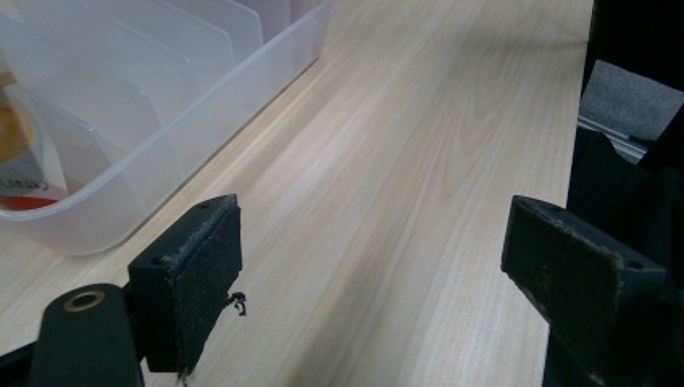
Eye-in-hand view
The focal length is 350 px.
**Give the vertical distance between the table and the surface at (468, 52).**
0.0 cm

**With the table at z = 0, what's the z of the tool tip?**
6.8 cm

